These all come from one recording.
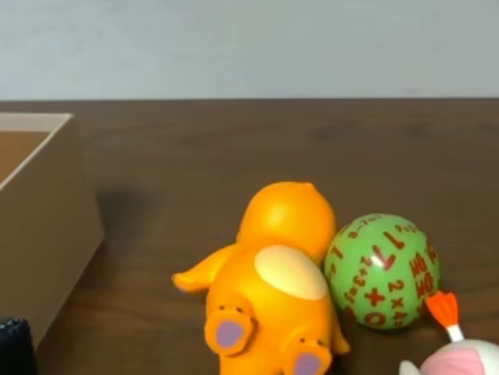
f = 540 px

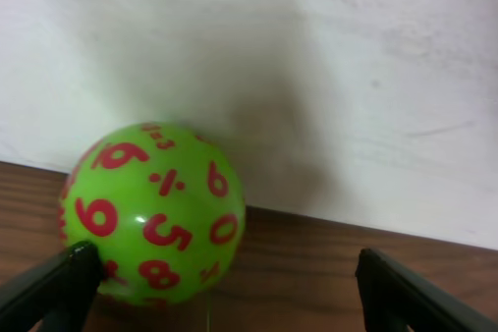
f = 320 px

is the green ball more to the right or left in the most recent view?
left
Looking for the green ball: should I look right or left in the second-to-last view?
right
